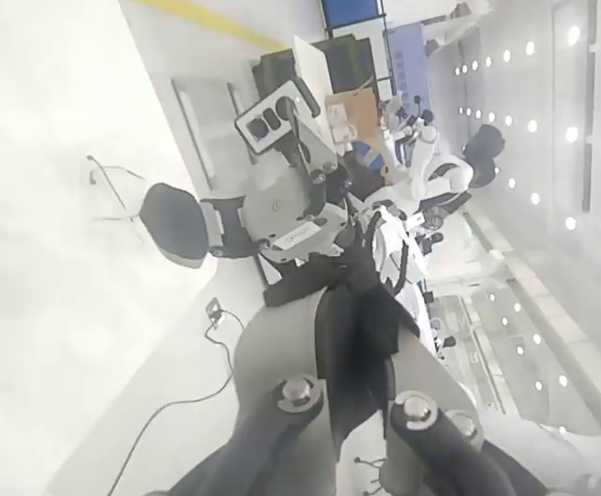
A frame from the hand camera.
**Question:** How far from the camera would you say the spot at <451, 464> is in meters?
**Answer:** ~0.07 meters.

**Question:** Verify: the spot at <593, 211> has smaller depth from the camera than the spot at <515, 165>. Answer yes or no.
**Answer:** Yes.

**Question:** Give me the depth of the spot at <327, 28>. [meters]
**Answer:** ~6.39 meters.

